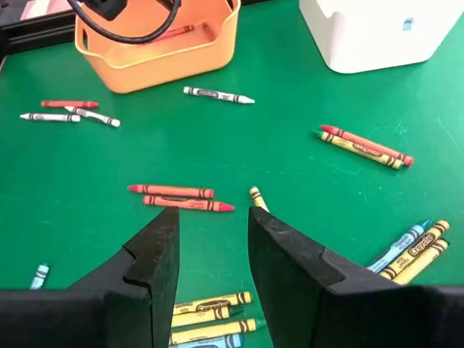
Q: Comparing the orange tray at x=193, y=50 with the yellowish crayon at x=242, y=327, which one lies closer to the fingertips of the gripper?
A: the yellowish crayon
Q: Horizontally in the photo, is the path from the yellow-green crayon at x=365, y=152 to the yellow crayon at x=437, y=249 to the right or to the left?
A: right
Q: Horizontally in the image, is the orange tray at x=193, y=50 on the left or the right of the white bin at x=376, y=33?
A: left
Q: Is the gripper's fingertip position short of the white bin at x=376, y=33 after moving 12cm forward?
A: yes
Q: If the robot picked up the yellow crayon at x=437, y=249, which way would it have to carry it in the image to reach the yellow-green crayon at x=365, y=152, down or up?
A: up
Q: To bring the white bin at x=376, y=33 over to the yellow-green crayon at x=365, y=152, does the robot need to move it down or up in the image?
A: down
